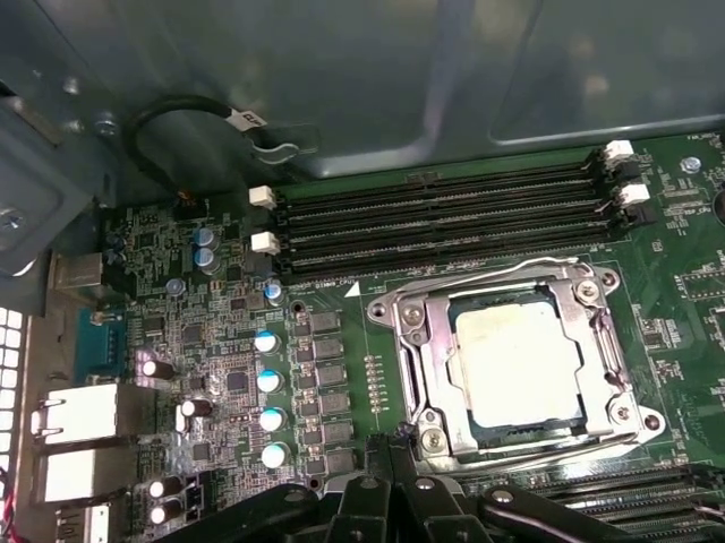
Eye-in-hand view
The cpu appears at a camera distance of 17 centimetres.
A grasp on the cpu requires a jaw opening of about 5 centimetres.
